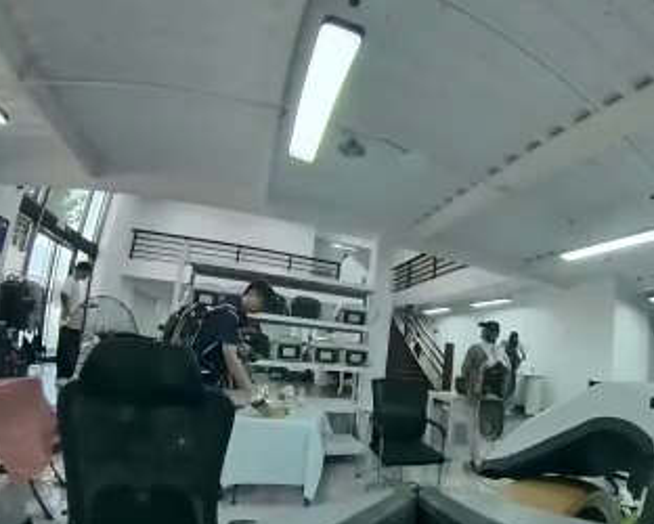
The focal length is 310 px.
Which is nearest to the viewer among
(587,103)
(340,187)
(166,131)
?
(587,103)

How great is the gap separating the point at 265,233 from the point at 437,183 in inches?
237.55

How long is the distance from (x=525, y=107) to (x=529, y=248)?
2.59 m

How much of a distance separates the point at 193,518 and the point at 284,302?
2.42 m

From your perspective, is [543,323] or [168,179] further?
[543,323]

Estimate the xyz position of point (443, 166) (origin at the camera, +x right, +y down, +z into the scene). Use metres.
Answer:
(0.986, -0.882, 2.710)

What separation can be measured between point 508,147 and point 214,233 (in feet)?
23.07

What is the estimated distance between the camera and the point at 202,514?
0.74 m

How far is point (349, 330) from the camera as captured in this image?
3208mm

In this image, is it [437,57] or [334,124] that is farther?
[334,124]

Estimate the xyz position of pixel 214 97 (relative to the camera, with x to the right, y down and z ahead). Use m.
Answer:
(-0.842, -1.200, 2.325)

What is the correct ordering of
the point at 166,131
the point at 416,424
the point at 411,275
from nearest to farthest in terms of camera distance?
the point at 416,424
the point at 166,131
the point at 411,275

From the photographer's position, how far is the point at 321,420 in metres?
2.25

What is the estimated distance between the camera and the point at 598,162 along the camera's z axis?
198.1 cm

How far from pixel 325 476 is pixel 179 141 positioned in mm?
3266

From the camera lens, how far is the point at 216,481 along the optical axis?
0.79 metres

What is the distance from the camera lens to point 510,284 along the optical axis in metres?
4.47

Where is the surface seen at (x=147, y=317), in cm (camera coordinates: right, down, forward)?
(-438.3, 116.2, 754.9)

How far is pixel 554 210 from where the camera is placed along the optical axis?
2806mm

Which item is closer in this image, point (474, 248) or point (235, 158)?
point (235, 158)

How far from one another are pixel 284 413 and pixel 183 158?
255.6cm

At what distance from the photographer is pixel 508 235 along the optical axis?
3.60 meters

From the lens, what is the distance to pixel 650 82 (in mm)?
1211
